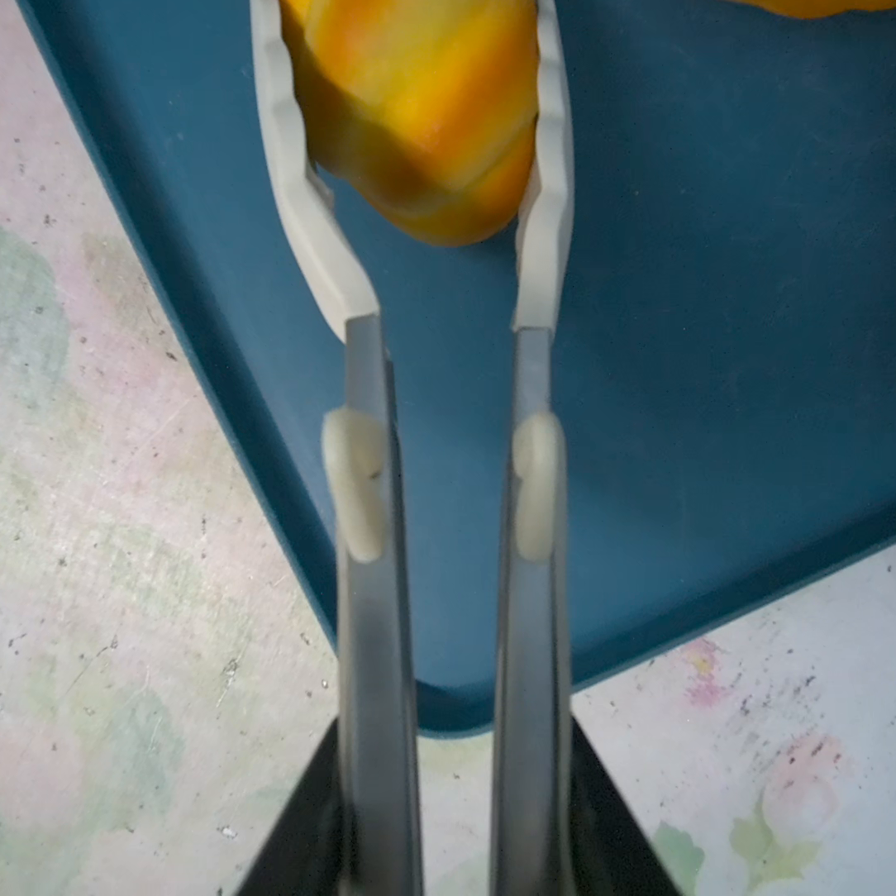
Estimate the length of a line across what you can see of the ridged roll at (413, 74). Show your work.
True span ≈ 4.6 cm
Edge pixels: (293, 74), (533, 74)
Span in pixels = 533 - 293 = 240 px
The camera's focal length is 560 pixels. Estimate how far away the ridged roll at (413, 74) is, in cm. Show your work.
Distance = focal length * true span / span in pixels = 560 * 4.6 / 240 = 10.7 cm
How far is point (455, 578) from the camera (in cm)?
18.1
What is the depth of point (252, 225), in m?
0.157
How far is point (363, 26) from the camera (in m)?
0.102
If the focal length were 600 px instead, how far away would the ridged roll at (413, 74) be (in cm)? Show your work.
Distance = focal length * true span / span in pixels = 600 * 4.6 / 240 = 11.5 cm
